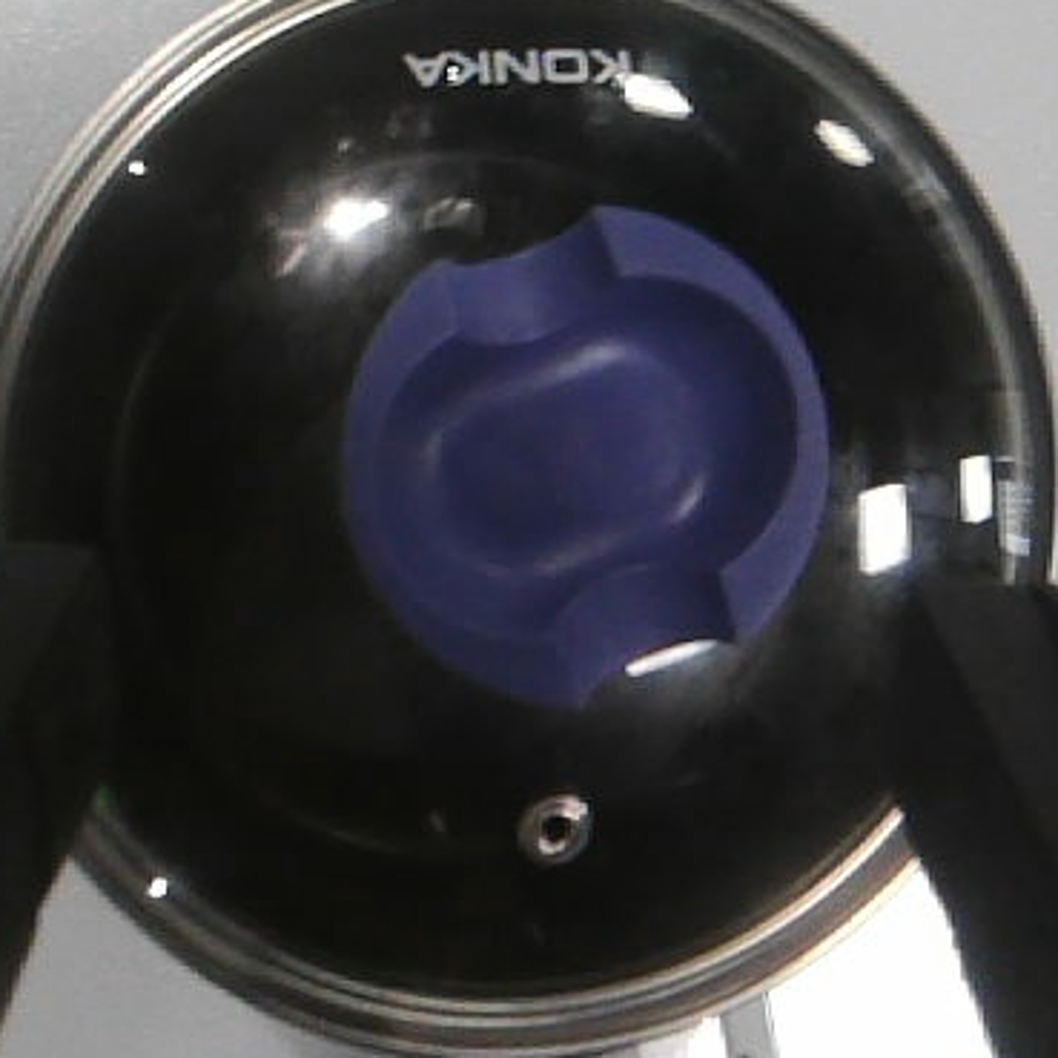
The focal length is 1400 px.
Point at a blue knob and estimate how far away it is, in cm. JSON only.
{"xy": [589, 431], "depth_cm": 17.7}
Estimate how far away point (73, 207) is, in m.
0.218
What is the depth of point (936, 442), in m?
0.224
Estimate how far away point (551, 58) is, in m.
0.223
